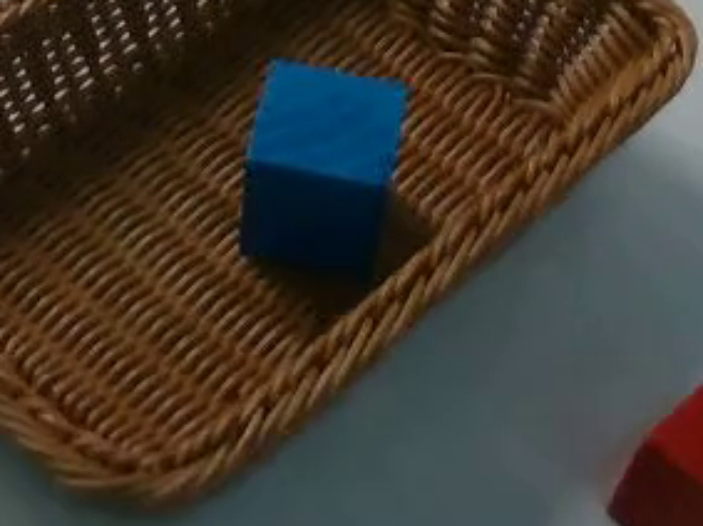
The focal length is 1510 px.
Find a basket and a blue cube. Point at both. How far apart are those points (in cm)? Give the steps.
Basket: pixel (21, 189), depth ≈ 57.1 cm
Blue cube: pixel (324, 140), depth ≈ 51.5 cm
Offset in the image plane ≈ 10.9 cm
Depth offset = 57.1 - 51.5 = 5.6 cm
Distance = √(offset in the image plane² + depth offset²) = √(10.9² + 5.6²) = 12.3 cm
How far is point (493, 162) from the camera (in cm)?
58.6
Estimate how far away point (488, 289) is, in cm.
56.0
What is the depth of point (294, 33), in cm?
62.4
